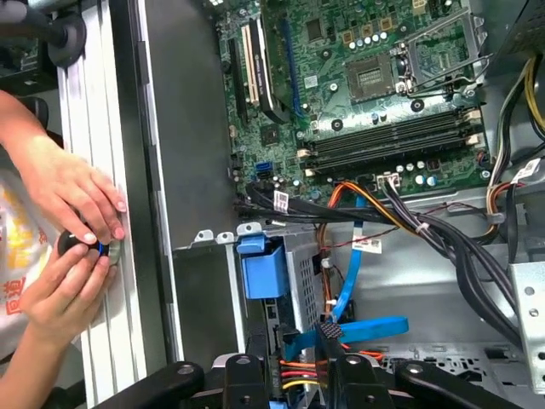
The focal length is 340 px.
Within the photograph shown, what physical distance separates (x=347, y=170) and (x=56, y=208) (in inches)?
13.98

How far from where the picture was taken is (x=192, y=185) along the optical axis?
0.905 ft

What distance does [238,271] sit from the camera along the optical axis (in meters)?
0.223

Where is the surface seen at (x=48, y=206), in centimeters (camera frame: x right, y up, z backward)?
(-27.9, 0.2, -42.1)

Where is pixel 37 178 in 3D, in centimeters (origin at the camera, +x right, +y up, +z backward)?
(-30.5, 3.9, -43.8)

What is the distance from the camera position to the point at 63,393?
58.6 cm

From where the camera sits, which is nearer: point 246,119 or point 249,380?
point 249,380

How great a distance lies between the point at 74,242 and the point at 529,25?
48.8cm

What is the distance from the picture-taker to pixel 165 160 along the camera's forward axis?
239 millimetres

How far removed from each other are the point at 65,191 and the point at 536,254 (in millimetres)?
482

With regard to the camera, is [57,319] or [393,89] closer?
[393,89]

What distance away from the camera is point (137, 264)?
0.227m

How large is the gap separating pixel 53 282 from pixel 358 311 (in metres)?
0.355

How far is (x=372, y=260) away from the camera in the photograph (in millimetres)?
338

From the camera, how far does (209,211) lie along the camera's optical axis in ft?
0.985

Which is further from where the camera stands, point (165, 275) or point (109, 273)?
point (109, 273)

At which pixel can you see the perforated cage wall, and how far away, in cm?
(306, 285), 23.9 cm

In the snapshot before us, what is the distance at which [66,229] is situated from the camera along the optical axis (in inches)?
16.74

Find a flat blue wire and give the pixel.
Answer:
[366,327]
